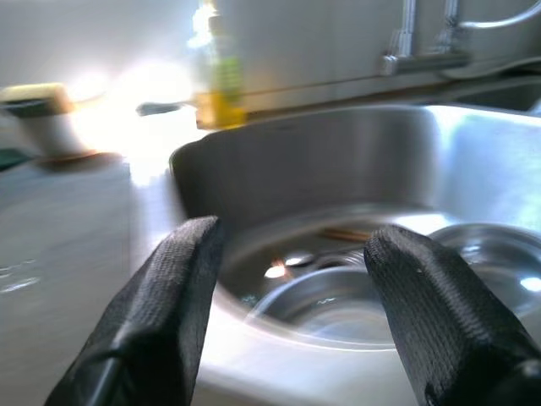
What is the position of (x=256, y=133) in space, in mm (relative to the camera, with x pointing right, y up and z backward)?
(-29, 106, -534)

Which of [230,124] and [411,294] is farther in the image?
[230,124]

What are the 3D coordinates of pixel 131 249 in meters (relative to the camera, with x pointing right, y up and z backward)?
(-0.087, -0.029, -0.207)

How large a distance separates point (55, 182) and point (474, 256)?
456 millimetres

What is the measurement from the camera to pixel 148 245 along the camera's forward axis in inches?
8.21

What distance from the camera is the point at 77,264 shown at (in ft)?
0.648

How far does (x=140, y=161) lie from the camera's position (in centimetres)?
38.5

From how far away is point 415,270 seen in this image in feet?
0.250

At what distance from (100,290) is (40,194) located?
0.672 ft

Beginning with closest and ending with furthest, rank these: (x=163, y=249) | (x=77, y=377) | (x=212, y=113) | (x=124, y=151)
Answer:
(x=77, y=377) → (x=163, y=249) → (x=124, y=151) → (x=212, y=113)

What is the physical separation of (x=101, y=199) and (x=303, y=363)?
24.5cm

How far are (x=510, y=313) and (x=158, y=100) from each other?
0.541 meters

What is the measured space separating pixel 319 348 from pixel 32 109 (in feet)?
1.333

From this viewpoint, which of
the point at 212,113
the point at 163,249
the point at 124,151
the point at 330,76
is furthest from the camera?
the point at 330,76

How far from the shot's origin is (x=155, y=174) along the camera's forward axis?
1.110 ft

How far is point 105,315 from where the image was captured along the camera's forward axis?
0.206ft

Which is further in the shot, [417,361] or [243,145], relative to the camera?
[243,145]

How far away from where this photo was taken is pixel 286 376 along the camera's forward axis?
11.2 cm

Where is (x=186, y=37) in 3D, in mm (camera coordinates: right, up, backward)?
(-131, 243, -504)

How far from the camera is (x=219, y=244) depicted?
0.101 metres

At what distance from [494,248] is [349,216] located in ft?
0.862

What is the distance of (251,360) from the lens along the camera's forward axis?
0.119 meters

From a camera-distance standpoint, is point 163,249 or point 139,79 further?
point 139,79
